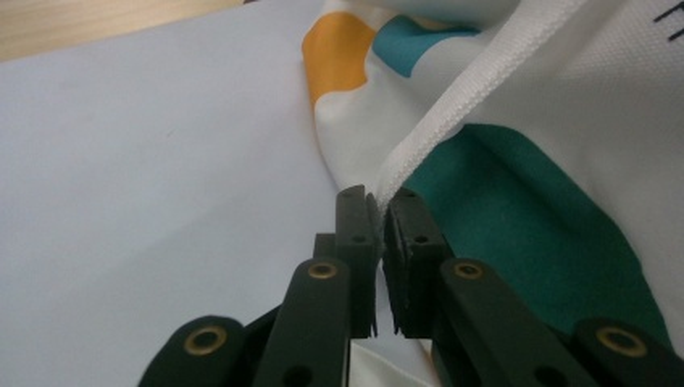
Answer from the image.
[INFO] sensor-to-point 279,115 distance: 21.9 cm
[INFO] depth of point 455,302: 6.4 cm
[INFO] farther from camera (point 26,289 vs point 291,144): point 291,144
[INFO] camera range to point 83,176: 17.5 cm
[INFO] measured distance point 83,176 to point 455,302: 19.0 cm
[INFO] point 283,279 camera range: 16.8 cm
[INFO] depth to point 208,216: 17.7 cm
